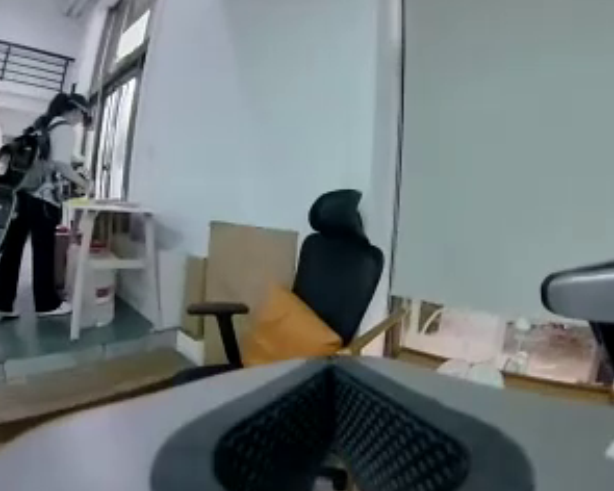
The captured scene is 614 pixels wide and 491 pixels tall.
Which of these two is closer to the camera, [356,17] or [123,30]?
[356,17]

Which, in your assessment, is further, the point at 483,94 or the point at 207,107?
the point at 207,107

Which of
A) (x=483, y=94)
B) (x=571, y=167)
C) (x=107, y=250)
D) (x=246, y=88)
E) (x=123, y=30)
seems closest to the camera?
(x=571, y=167)

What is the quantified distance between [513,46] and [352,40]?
67.6 centimetres

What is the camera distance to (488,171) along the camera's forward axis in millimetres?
1060

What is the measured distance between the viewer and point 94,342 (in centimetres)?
162.4

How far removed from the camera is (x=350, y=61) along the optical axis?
117.9 centimetres

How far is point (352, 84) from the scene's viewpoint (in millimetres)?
1180

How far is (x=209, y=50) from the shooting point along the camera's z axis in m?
1.84

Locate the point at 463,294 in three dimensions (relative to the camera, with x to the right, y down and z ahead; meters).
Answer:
(0.616, 0.208, 1.163)

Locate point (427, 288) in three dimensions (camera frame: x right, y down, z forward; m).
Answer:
(0.500, 0.187, 1.255)

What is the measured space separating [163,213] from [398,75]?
186.8 centimetres

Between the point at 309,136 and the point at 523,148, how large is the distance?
35.26 inches

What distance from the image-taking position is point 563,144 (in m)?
0.87

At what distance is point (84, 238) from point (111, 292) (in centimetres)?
49.0

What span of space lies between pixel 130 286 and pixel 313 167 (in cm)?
174.0

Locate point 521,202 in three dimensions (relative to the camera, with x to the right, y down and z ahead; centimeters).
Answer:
(78.9, -14.0, 99.4)

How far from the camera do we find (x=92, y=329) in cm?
176.2

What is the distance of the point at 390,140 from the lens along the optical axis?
1.24 m

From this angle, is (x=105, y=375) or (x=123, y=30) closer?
(x=105, y=375)

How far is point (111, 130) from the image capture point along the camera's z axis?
388.0 cm

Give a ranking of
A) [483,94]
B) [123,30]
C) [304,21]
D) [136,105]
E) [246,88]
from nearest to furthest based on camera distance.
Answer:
[483,94] < [304,21] < [246,88] < [136,105] < [123,30]

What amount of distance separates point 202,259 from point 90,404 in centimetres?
97.7
